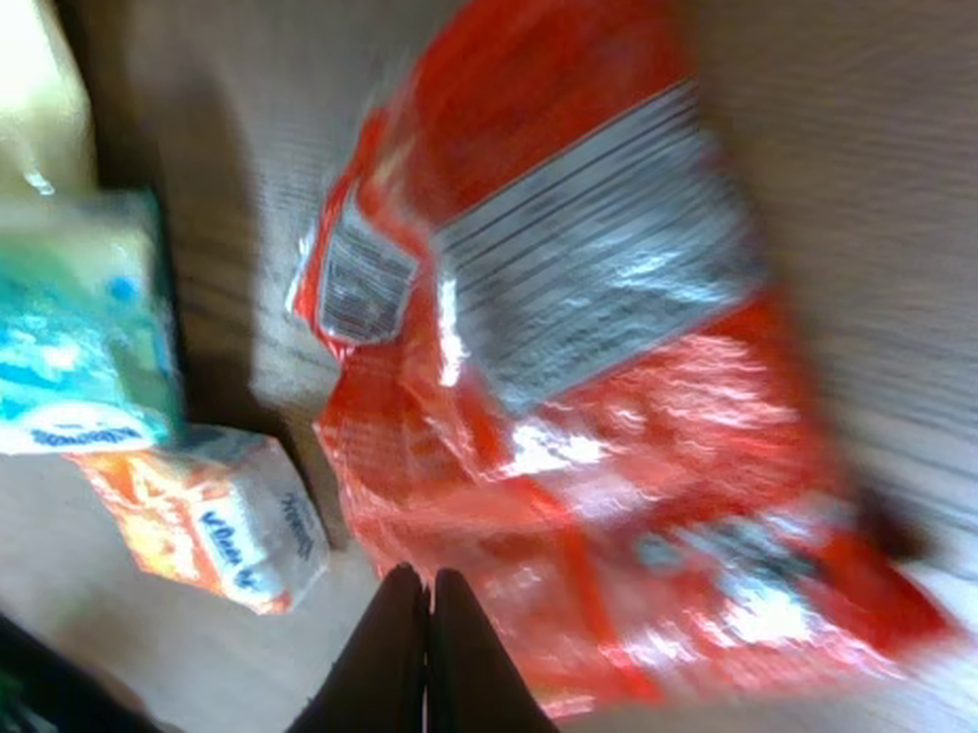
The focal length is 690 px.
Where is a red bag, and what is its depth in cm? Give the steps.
Pixel: (567, 427)
Edges: (342, 481), (772, 289)
Span in the image = √((772 - 342)² + (481 - 289)²) = 471 px
Physical span ≈ 8.1 cm
Distance = focal length · physical span / span in the image = 690 · 8.1 / 471 = 11.9 cm
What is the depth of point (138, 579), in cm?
31.6
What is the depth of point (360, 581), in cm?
22.3
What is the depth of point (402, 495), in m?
0.126
